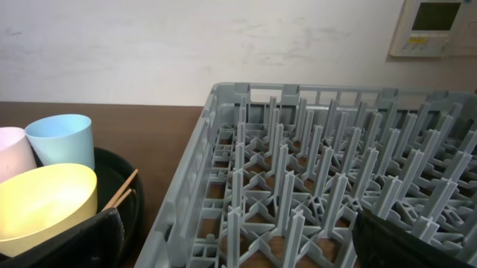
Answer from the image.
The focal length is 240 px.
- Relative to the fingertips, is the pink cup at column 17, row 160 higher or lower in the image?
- Higher.
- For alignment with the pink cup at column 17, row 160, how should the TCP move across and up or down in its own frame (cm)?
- Left 27.6 centimetres, then down 8.5 centimetres.
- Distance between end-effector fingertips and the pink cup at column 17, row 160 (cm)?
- 34.4 centimetres.
